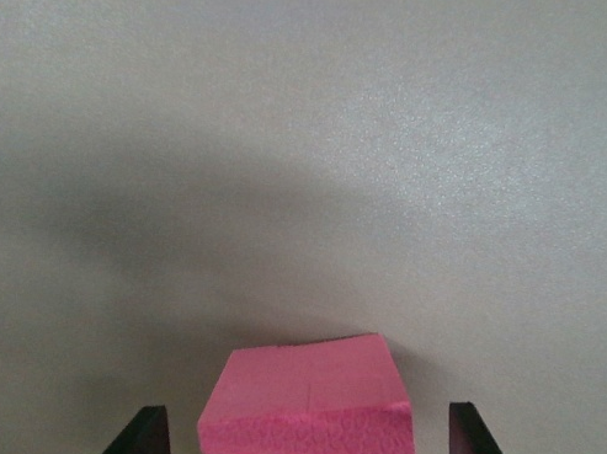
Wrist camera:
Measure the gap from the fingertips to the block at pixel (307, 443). 3.2 cm
